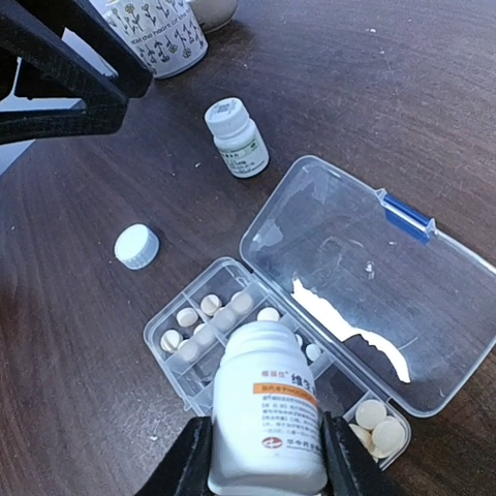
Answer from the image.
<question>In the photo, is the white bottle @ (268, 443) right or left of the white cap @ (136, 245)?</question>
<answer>right</answer>
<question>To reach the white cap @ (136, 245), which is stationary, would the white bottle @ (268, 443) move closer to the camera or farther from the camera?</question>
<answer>farther</answer>
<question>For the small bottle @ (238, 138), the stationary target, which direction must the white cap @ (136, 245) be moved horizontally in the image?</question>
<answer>right</answer>
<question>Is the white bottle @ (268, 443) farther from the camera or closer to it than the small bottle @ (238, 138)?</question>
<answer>closer</answer>
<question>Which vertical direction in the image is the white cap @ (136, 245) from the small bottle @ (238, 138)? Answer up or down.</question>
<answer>down</answer>
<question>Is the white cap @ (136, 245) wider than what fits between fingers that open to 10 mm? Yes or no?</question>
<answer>yes</answer>
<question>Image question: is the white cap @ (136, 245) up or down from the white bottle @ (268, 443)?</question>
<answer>up</answer>
